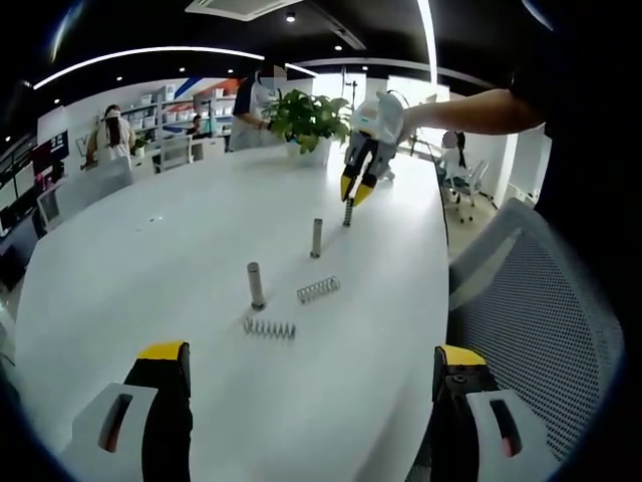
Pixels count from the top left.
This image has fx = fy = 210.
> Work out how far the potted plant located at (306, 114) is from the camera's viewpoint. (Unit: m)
about 0.679 meters
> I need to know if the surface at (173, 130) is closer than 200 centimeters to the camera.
no
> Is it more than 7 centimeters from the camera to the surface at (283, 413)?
yes
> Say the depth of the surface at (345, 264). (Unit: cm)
about 29.9 centimeters
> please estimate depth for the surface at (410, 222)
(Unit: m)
about 0.435 meters
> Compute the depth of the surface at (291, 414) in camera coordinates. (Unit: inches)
about 5.2 inches
